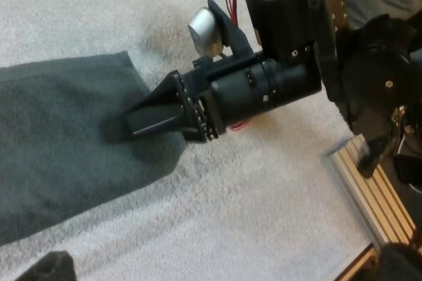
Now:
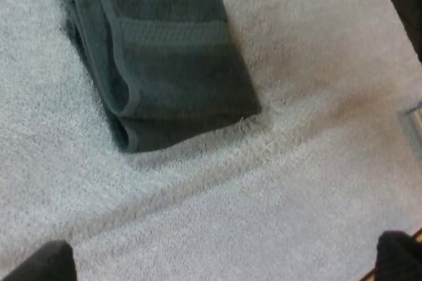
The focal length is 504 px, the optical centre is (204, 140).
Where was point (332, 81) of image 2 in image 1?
[255, 131]
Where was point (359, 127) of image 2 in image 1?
[284, 171]
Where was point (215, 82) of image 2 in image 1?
[142, 141]
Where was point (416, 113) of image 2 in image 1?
[336, 154]
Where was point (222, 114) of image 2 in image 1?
[151, 171]
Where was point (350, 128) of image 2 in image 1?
[276, 173]
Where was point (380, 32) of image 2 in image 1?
hidden
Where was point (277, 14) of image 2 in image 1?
hidden
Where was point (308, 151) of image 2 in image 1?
[237, 198]
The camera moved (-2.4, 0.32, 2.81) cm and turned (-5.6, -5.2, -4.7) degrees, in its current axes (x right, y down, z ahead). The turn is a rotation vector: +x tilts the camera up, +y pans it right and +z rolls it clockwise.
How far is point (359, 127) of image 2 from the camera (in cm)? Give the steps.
In image 1: (284, 171)
Lens distortion: small
Corrected for the turn = (284, 171) rotated by (5.6, 5.2, 4.7) degrees = (331, 130)
Shift in x = 331 - 359 = -28 px
Pixels from centre = 331 - 204 = 127 px
Depth = (focal length × move right - pixels from centre × move ahead) / shift = (504 × (-2.4) - 127 × 2.81) / (-28) = (-1209.6 - 356.87) / (-28) = -1566.47 / (-28) = 55.9 cm
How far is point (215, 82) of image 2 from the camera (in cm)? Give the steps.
In image 1: (142, 141)
Lens distortion: small
Corrected for the turn = (142, 141) rotated by (5.6, 5.2, 4.7) degrees = (190, 89)
Shift in x = 190 - 215 = -25 px
Pixels from centre = 190 - 204 = -14 px
Depth = (focal length × move right - pixels from centre × move ahead) / shift = (504 × (-2.4) - (-14) × 2.81) / (-25) = (-1209.6 - (-39.34)) / (-25) = -1170.26 / (-25) = 46.8 cm
